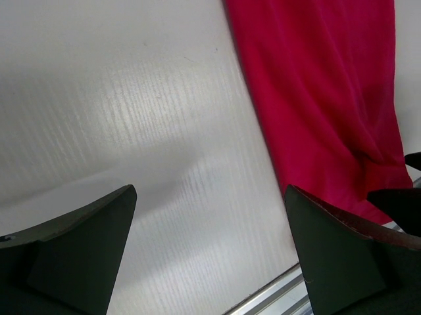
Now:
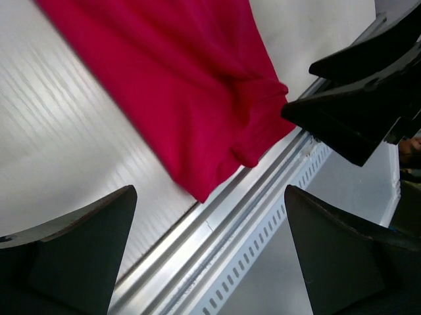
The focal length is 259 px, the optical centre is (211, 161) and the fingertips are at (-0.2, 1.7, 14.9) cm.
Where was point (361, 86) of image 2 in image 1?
out of view
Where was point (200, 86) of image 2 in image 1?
[337, 157]
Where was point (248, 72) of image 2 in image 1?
[383, 153]
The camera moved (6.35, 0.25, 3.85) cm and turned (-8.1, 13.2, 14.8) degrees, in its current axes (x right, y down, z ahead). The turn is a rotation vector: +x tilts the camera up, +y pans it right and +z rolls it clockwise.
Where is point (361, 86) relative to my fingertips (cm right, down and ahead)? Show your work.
Same point in image 1: out of view, so can't triangulate
Depth by eye ≈ 18.0 cm
Right of the camera = (x − centre x) × depth ÷ focal length = (361 − 211) × 18.0 ÷ 259 = 10.4 cm
Down from the camera = (y − centre y) × depth ÷ focal length = (86 − 161) × 18.0 ÷ 259 = -5.2 cm
From the fingertips = (right, down, depth) − fingertips = (10.4, -5.2, 18.0) − (-0.2, 1.7, 14.9) = (10.6, -6.9, 3.1) cm
Between the fingers? no
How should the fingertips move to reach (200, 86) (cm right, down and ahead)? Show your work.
Same point in image 1: (337, 157)
Lens distortion: small
Without the rotation = (337, 157) rotated by (8.1, -13.2, -14.8) degrees = (262, 99)
Disparity in x = 262 − 200 = 62 px
Pixels from centre = 262 − 211 = 51 px
Depth = (focal length × move right − pixels from centre × move ahead) ÷ disparity = (259 × 6.35 − 51 × 3.85) ÷ 62 = (1644.65 − 196.35) ÷ 62 = 1448.3 ÷ 62 = 23.4 cm
Right of the camera = (x − centre x) × depth ÷ focal length = (200 − 211) × 23.4 ÷ 259 = -1.0 cm
Down from the camera = (y − centre y) × depth ÷ focal length = (86 − 161) × 23.4 ÷ 259 = -6.8 cm
From the fingertips = (right, down, depth) − fingertips = (-1.0, -6.8, 23.4) − (-0.2, 1.7, 14.9) = (-0.8, -8.5, 8.5) cm
Between the fingers? no
